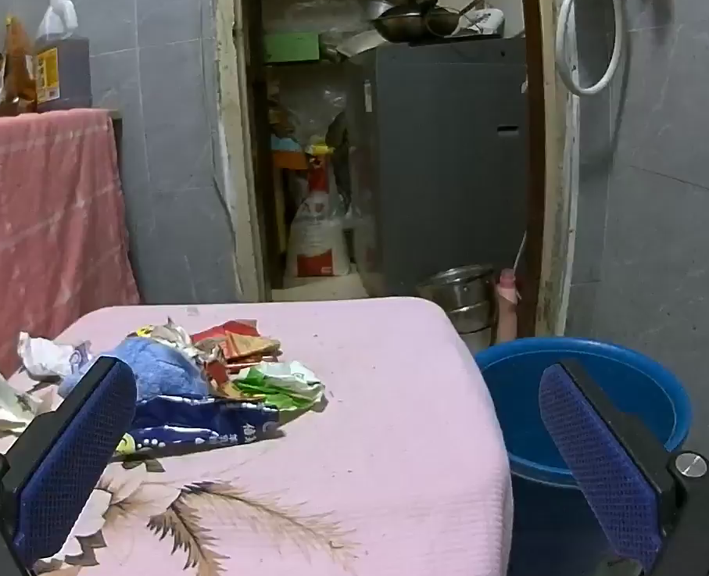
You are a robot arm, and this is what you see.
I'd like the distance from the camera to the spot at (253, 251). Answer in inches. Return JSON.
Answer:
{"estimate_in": 39.1}
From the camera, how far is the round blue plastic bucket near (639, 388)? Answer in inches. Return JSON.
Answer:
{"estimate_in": 19.9}
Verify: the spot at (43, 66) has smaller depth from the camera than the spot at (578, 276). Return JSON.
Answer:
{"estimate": true}
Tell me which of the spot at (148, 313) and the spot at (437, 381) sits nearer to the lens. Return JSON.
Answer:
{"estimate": "spot at (437, 381)"}
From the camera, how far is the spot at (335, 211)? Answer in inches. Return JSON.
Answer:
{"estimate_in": 75.3}
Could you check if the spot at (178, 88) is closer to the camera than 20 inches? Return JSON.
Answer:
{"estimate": false}
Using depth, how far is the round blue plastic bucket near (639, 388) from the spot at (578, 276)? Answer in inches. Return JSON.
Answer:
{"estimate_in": 25.1}
